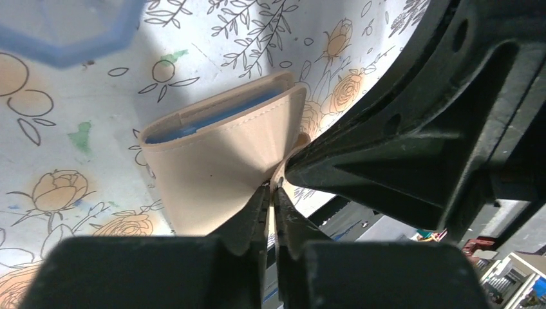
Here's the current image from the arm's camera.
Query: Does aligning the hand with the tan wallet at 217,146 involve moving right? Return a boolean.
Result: False
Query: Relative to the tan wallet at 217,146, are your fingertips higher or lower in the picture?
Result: Lower.
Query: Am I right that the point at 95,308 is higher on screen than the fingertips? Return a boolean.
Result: False.
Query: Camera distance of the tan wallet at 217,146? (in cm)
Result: 11.7 centimetres.
